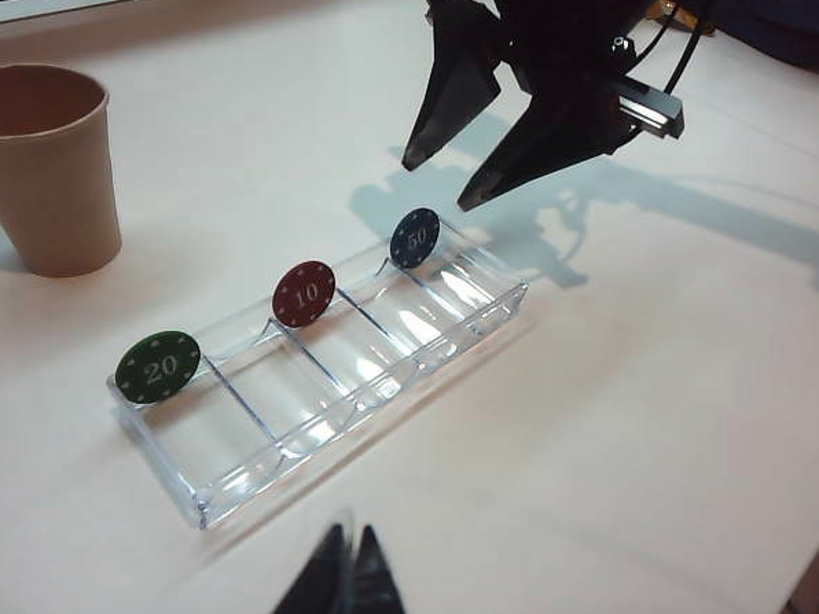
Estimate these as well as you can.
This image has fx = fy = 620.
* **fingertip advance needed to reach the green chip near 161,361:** 16.1 cm.
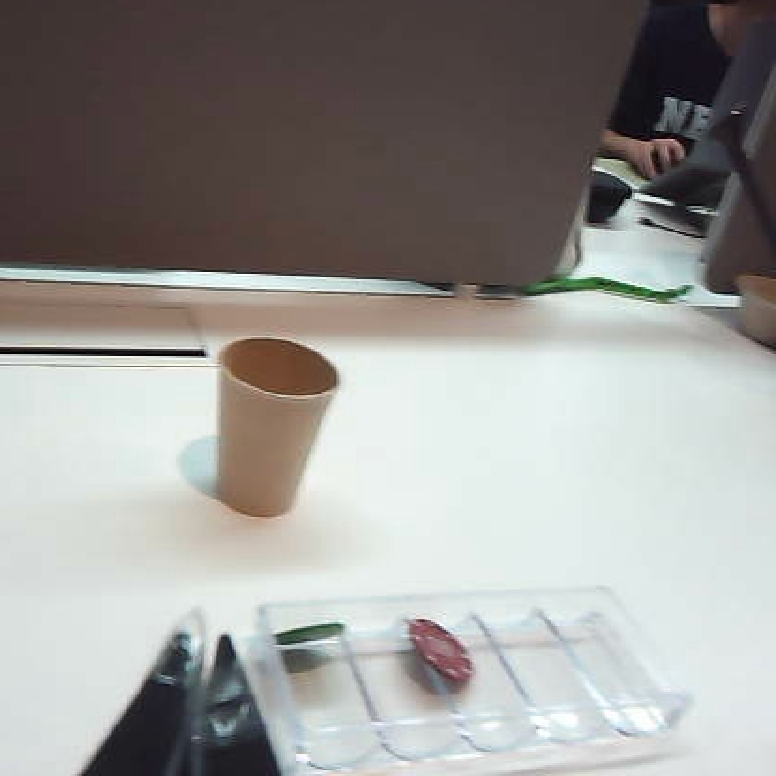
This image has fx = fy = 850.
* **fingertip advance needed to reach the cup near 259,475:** 32.7 cm.
